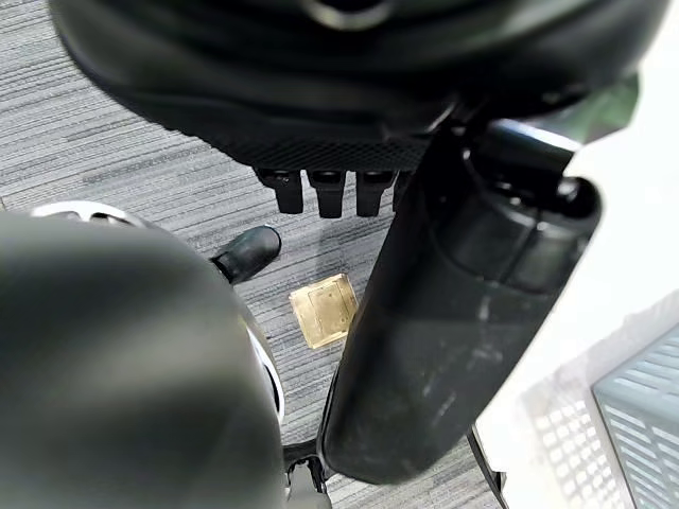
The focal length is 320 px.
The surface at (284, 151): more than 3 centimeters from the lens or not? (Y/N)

Y

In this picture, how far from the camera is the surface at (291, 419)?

59.9 centimeters

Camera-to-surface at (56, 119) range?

52.9 centimeters

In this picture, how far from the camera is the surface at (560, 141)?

4.9 centimeters

